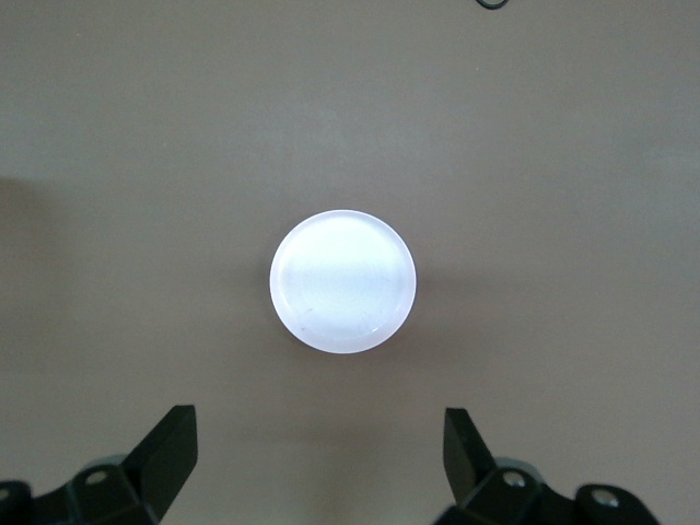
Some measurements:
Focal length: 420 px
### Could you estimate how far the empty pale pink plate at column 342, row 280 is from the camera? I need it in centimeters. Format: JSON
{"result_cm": 55.5}

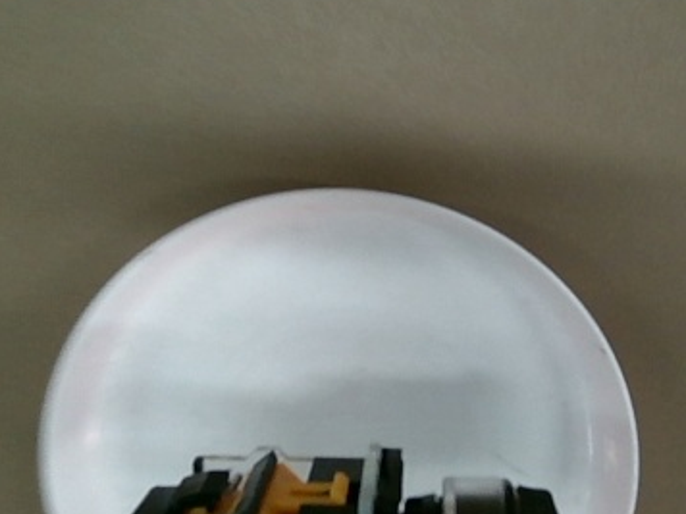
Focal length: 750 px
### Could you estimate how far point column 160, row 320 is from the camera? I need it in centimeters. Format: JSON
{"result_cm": 24.1}

